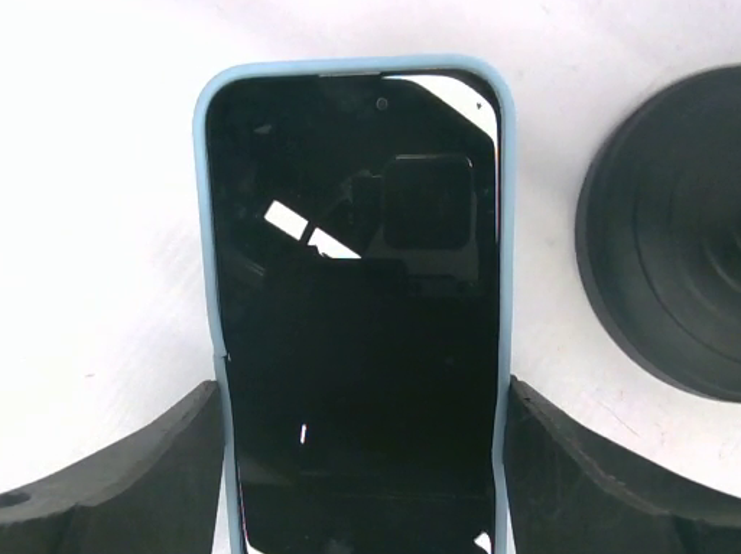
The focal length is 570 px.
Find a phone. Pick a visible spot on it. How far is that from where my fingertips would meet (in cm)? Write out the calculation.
Where the fingertips would meet: at (369, 396), depth ≈ 14.9 cm
Phone: at (351, 336), depth ≈ 13.7 cm
Forward = object depth - fingertip depth = 13.7 - 14.9 = -1.2 cm
Right of the fingertips ≈ -0.4 cm
Down from the fingertips ≈ -1.6 cm
Total distance = √(forward² + right² + down²) = √((-1.2)² + (-0.4)² + (-1.6)²) = 2.0 cm
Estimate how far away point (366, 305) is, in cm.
13.5
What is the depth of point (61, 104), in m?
0.198
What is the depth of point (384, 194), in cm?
13.1
